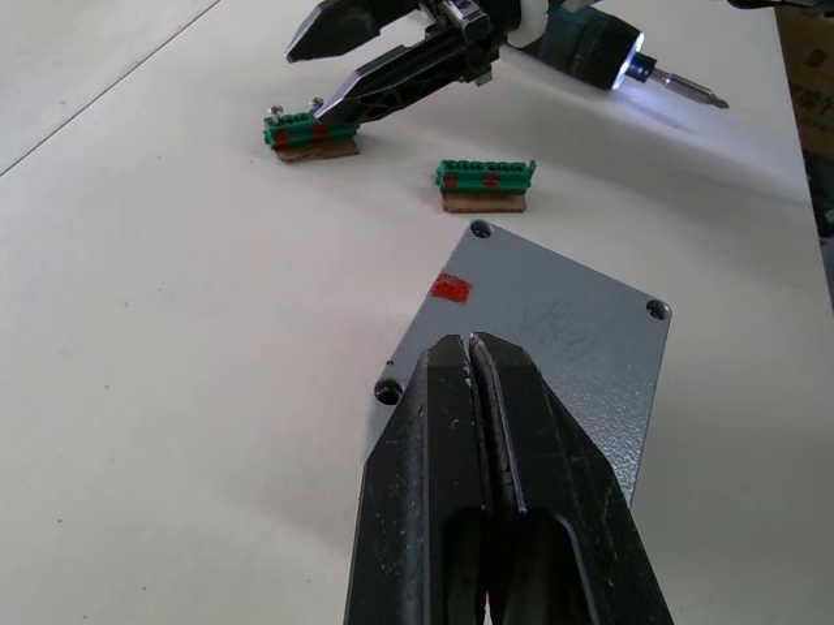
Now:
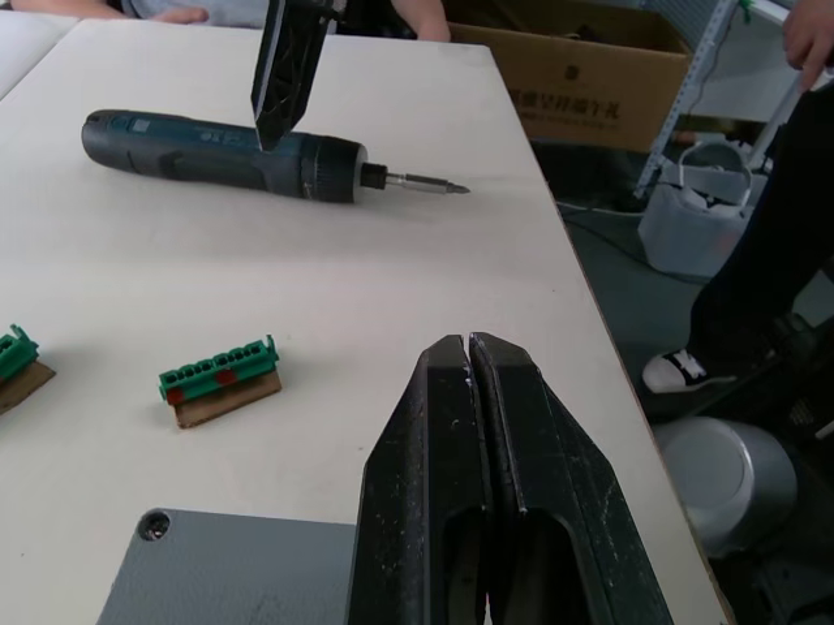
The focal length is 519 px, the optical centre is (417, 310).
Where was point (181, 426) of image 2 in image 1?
[444, 208]
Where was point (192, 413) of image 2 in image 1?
[454, 201]
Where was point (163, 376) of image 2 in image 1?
[445, 162]
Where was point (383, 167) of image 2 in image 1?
[653, 61]
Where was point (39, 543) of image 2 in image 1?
[334, 248]
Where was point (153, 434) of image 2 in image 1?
[420, 207]
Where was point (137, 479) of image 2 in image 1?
[405, 233]
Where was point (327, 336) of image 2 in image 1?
[569, 186]
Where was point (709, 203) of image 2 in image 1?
out of view
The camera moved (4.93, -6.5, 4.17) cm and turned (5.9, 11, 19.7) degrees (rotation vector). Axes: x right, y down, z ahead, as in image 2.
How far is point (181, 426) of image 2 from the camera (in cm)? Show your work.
Same point in image 1: (444, 208)
Lens distortion: small
Corrected for the turn = (444, 208) rotated by (-5.9, -11, -19.7) degrees = (319, 275)
Shift in y = 275 − 426 = -151 px
Pixels from centre = 275 − 310 = -35 px
Depth = (focal length × move down − pixels from centre × move ahead) ÷ shift = (519 × (-6.5) − (-35) × 4.17) ÷ (-151) = (-3373.5 − (-145.95)) ÷ (-151) = -3227.55 ÷ (-151) = 21.4 cm
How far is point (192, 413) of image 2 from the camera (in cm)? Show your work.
Same point in image 1: (454, 201)
Lens distortion: small
Corrected for the turn = (454, 201) rotated by (-5.9, -11, -19.7) degrees = (326, 265)
Shift in y = 265 − 413 = -148 px
Pixels from centre = 265 − 310 = -45 px
Depth = (focal length × move down − pixels from centre × move ahead) ÷ shift = (519 × (-6.5) − (-45) × 4.17) ÷ (-148) = (-3373.5 − (-187.65)) ÷ (-148) = -3185.85 ÷ (-148) = 21.5 cm
